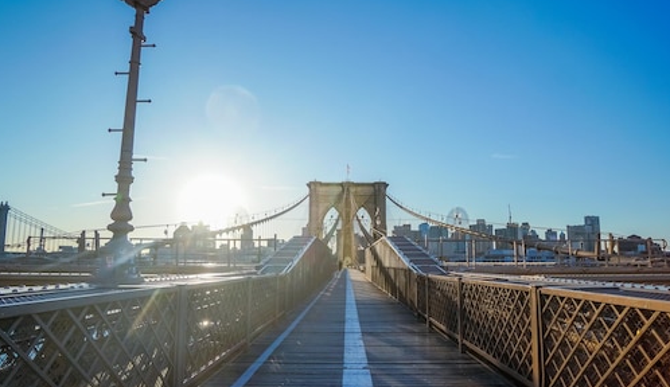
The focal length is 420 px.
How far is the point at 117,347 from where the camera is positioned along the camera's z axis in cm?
310

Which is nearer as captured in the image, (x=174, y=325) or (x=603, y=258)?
(x=174, y=325)

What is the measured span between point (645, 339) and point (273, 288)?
775cm

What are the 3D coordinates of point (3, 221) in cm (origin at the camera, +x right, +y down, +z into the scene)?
(-3414, 300, 4527)

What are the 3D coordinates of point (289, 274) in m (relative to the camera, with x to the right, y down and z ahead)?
(-1.19, 2.22, 11.26)

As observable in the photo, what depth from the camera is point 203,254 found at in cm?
2389

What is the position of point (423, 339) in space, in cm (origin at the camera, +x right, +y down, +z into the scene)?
(162, 268, 741)

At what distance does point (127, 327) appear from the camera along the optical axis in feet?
10.6

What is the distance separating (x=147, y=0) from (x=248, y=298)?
4.51 meters

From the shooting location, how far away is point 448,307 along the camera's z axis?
7.23m

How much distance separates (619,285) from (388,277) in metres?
12.9

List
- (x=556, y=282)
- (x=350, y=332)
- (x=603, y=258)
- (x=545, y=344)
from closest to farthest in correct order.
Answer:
(x=545, y=344), (x=556, y=282), (x=350, y=332), (x=603, y=258)

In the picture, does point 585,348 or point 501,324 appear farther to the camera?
point 501,324

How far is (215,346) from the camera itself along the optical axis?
5.48 metres

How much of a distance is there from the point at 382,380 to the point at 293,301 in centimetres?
755

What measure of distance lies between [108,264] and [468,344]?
192 inches

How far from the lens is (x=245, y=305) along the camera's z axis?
6879mm

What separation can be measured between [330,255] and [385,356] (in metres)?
25.9

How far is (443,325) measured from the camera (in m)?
7.51

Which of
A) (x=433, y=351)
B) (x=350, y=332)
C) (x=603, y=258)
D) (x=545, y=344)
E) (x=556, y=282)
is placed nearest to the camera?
(x=545, y=344)

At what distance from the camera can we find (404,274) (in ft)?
40.3

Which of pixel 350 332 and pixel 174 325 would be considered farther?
pixel 350 332

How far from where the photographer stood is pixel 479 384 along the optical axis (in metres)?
4.61
